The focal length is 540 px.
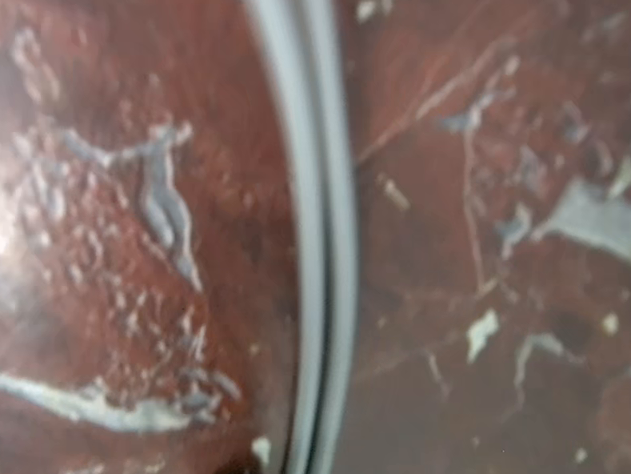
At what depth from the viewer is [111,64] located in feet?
0.202

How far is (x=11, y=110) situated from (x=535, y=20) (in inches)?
2.62

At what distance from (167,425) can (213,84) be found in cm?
5.3

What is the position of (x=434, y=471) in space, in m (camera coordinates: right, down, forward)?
(0.020, 0.039, 0.107)

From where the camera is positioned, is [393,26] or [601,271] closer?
[393,26]

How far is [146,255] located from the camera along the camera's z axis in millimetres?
74

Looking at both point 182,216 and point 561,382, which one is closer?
point 182,216

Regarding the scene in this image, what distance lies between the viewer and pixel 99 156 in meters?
0.066

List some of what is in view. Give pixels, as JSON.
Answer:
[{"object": "doubled white cable", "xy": [344, 221]}]

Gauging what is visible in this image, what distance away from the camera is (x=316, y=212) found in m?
0.077

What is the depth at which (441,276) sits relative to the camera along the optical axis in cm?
8.7

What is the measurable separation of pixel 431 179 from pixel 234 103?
1.17 inches

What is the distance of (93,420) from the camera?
0.085 m

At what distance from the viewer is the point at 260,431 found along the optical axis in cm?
9.4

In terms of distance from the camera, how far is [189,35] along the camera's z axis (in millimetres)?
62

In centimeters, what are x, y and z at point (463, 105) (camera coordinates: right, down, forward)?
(1.9, -1.7, 7.5)

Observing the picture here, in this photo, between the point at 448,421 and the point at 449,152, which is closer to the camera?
the point at 449,152

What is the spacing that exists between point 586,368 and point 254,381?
57mm
